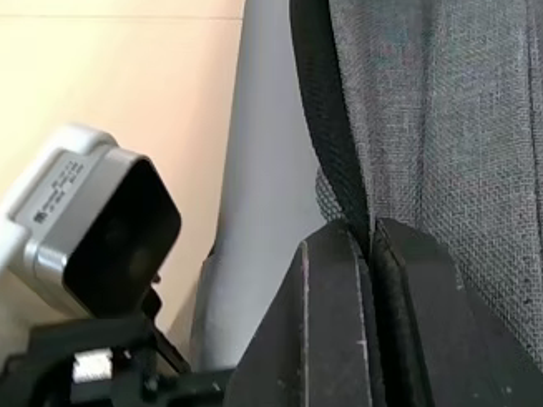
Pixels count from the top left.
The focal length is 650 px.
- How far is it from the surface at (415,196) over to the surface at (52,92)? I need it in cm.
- 29.5 cm
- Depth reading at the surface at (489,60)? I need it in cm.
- 11.5 cm
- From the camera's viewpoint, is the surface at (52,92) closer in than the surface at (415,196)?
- no
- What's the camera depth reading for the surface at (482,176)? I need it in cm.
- 10.1 cm
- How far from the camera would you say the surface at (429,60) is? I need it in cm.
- 12.0 cm
